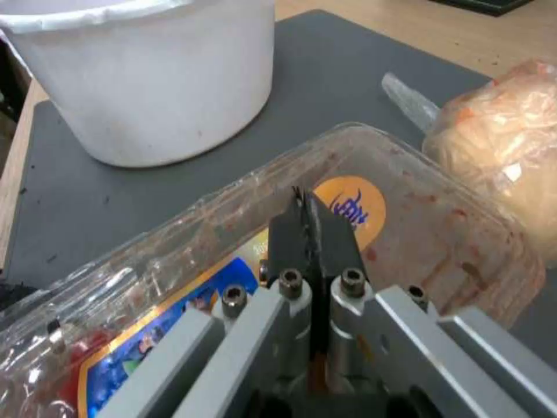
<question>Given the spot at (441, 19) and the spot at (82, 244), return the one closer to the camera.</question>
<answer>The spot at (82, 244)</answer>
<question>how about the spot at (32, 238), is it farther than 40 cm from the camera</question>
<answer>No</answer>
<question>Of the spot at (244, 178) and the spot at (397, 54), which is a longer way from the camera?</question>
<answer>The spot at (397, 54)</answer>
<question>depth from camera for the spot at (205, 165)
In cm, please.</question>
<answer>23.1 cm</answer>
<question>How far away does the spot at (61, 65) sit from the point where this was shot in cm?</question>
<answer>17.7 cm</answer>
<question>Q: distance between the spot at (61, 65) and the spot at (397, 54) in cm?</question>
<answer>30.7 cm</answer>
